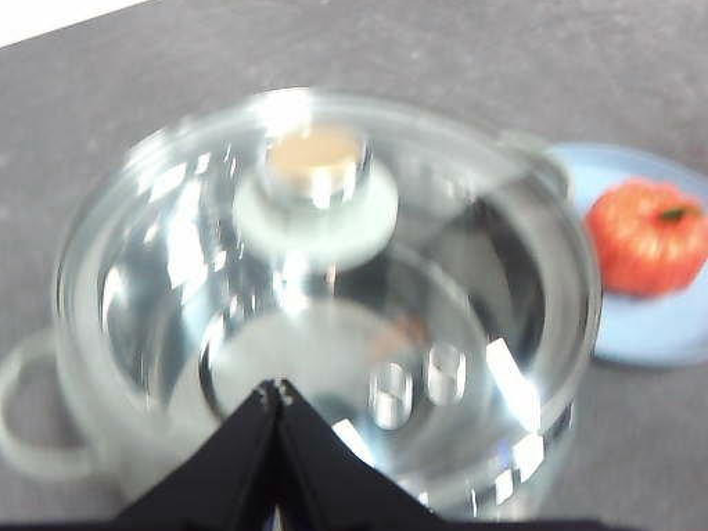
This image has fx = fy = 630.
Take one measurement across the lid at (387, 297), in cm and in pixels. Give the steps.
Actual size ≈ 24.0 cm
Edges: (76, 220), (591, 348)
Size in the image = sqrt((591 - 76)^2 + (348 - 220)^2) = 531 px
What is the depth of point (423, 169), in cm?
35.6
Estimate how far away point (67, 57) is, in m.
0.68
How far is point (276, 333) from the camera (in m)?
0.41
